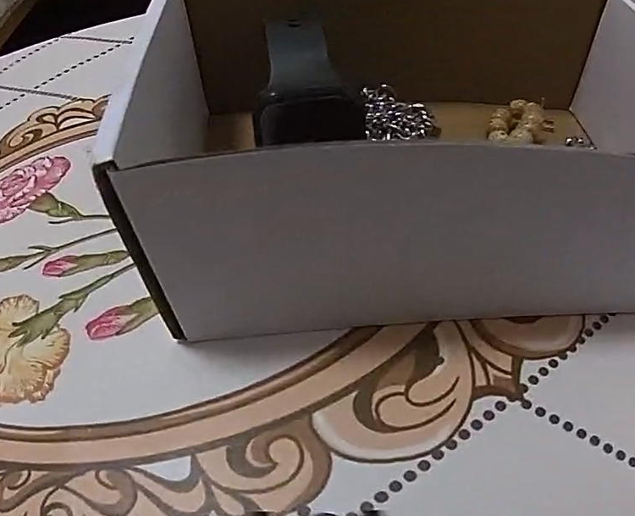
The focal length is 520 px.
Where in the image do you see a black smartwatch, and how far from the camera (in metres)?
(300,86), 0.151 metres

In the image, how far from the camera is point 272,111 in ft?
0.49

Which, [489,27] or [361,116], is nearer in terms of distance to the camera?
[361,116]

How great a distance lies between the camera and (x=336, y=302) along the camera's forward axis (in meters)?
0.14

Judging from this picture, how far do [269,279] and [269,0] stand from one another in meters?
0.12

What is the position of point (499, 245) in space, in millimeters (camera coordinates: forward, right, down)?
(128, 46, -5)

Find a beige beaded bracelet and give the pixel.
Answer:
[516,121]

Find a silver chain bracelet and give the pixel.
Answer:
(397, 115)

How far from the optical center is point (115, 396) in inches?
5.64

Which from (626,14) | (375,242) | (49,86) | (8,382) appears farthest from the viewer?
(49,86)

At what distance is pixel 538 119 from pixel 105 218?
0.17m

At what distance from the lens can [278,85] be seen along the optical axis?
0.15m

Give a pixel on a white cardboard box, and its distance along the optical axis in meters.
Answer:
(418, 238), 0.124 meters

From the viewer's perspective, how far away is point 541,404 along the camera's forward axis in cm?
13.8

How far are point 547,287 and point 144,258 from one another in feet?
0.37

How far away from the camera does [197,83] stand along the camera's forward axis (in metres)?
0.20

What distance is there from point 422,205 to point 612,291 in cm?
7.8

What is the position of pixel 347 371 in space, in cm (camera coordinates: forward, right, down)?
(14.6, 0.9, 3.2)

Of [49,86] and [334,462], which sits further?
[49,86]

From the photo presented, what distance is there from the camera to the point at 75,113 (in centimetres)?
24.1

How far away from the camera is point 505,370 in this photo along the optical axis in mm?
145
